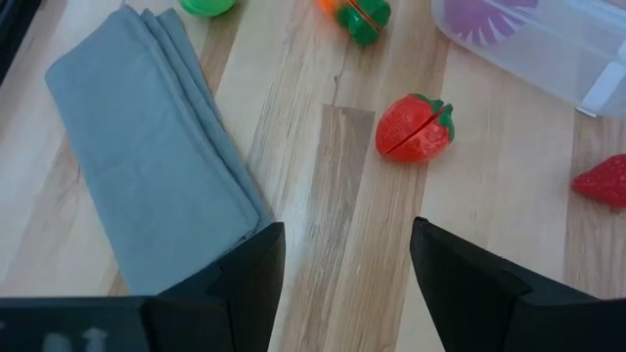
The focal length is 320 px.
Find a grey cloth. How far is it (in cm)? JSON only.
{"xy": [181, 208], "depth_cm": 22.3}
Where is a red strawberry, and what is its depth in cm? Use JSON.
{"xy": [601, 184], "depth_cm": 18.4}
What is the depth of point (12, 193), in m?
0.272
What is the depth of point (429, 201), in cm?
21.4
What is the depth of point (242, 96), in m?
0.257
